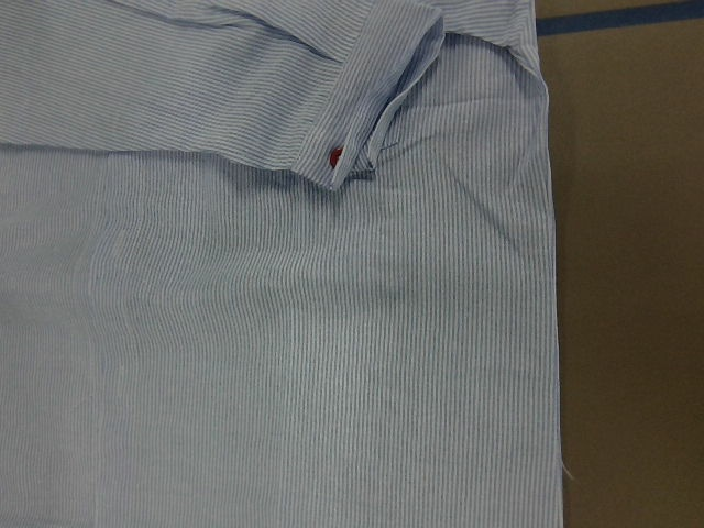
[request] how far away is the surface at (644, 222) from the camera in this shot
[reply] Approximately 10.5 inches.
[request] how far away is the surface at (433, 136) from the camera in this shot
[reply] Approximately 11.3 inches.
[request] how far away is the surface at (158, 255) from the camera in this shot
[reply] Approximately 12.8 inches.
